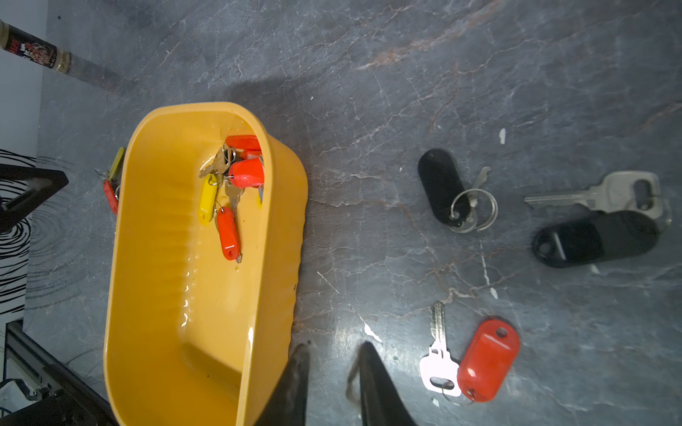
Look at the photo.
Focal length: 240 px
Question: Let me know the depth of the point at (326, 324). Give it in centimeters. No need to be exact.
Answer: 19 centimeters

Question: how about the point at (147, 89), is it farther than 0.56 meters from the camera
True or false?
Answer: false

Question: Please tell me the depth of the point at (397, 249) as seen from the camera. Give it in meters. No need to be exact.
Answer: 0.17 meters

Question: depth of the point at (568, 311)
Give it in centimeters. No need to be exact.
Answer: 13 centimeters

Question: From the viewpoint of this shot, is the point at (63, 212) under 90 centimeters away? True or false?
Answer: true

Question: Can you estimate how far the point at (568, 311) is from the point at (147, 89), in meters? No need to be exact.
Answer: 0.46 meters

